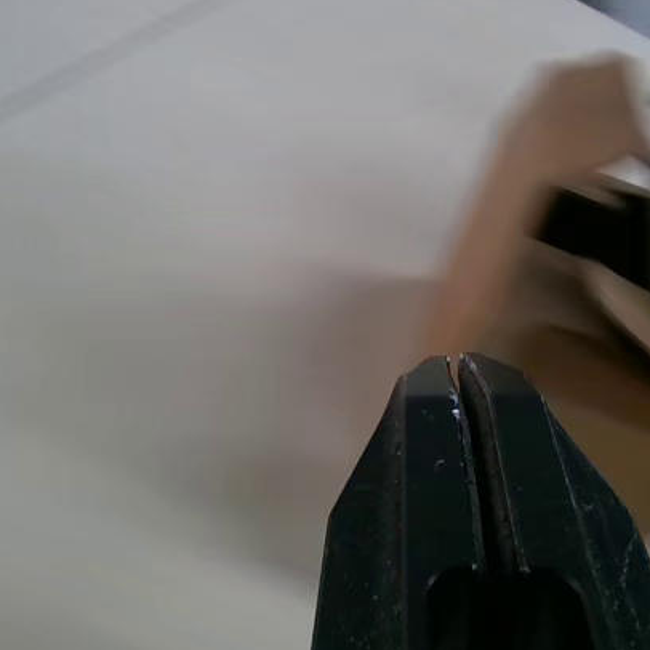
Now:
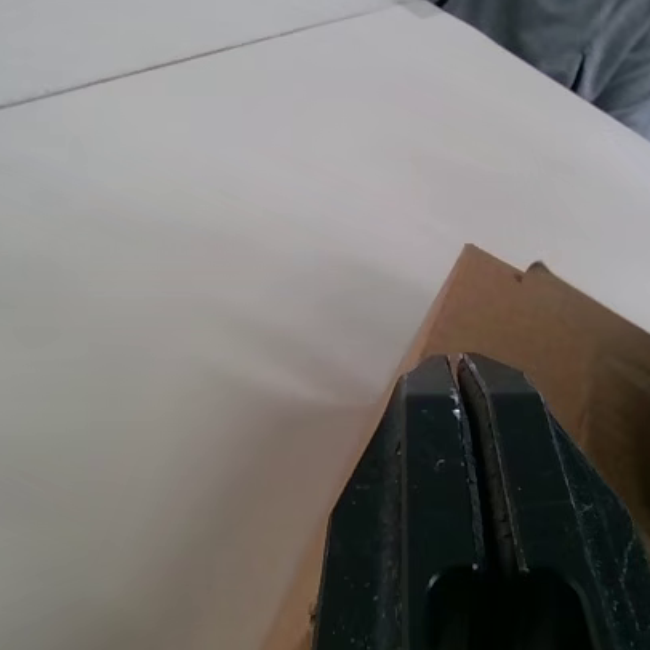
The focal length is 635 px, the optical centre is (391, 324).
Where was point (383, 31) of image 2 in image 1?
out of view
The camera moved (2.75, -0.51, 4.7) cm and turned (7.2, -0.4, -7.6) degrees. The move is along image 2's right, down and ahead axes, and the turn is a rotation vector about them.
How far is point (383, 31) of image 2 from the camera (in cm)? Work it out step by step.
Match in image 1: out of view, so can't triangulate
Depth ~ 42.0 cm
